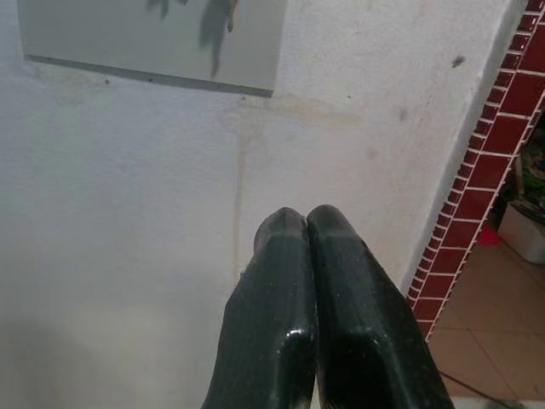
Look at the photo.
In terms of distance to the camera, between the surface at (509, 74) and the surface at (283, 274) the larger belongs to the surface at (509, 74).
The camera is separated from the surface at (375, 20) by 404 millimetres.
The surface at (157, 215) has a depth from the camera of 496 millimetres.
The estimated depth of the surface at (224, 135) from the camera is 453 millimetres.
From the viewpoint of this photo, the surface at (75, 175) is 466 millimetres away.
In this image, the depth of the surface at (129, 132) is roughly 445 millimetres.
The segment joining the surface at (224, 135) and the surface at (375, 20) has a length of 228 millimetres.
